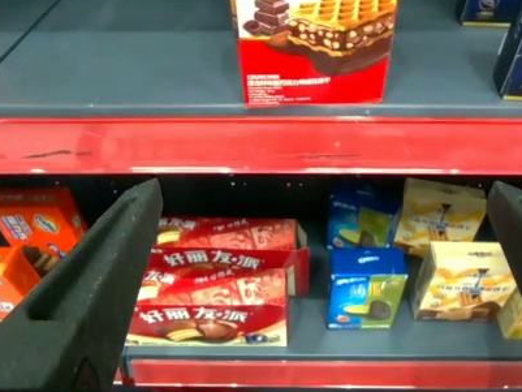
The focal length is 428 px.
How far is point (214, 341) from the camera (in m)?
0.541
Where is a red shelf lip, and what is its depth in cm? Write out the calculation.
Location: (273, 146)
Edges: (340, 173), (341, 118)
Span in pixels = √((341 - 340)² + (173 - 118)²) = 55 px
Real span ≈ 3.4 cm
Distance from the camera = focal length · real span / span in pixels = 428 · 3.4 / 55 = 26.5 cm
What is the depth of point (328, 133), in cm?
25.9
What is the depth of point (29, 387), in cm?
6.5
